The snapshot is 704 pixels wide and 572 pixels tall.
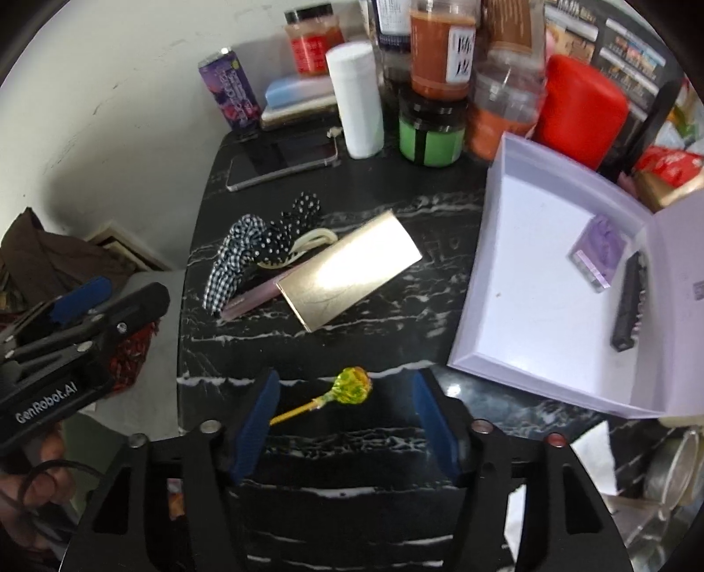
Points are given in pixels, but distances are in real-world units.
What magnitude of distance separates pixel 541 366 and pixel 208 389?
11.68 inches

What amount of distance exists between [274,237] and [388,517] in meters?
0.245

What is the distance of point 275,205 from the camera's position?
0.279 meters

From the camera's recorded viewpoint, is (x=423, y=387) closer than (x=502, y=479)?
No

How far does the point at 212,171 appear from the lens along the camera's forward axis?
1.079ft

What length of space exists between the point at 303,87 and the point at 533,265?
0.344 metres

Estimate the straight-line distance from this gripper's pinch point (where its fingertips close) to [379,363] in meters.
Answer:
0.083

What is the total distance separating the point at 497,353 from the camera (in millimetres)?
190

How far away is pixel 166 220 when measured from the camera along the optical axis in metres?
0.564

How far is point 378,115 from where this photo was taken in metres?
0.238

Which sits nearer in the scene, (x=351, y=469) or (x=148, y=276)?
(x=351, y=469)

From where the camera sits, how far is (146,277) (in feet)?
2.067

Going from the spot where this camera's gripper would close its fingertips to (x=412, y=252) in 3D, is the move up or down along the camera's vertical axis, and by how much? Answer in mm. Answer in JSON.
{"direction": "up", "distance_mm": 71}

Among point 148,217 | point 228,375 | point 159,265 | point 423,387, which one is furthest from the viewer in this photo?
point 159,265

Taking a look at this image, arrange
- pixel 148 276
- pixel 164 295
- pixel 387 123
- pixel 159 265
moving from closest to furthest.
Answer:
pixel 164 295
pixel 387 123
pixel 148 276
pixel 159 265

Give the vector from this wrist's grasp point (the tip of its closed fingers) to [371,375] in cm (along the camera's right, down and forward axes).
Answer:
(1.8, 2.3, 7.6)

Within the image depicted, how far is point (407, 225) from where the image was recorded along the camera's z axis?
9.60 inches

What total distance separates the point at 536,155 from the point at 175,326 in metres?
0.762

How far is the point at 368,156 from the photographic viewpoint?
11.10 inches

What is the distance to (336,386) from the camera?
184 mm

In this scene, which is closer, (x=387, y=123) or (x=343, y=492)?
(x=343, y=492)

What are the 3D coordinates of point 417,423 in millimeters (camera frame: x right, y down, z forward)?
(54, 94, 187)

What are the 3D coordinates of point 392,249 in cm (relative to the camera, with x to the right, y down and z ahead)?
(3.3, -3.7, 19.3)

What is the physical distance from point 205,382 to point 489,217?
0.971 feet

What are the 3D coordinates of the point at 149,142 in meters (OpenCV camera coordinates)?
(-0.371, -0.297, 0.343)

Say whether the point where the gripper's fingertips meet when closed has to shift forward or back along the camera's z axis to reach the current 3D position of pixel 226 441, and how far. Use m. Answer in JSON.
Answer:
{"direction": "back", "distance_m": 0.062}

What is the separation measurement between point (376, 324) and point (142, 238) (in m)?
0.755
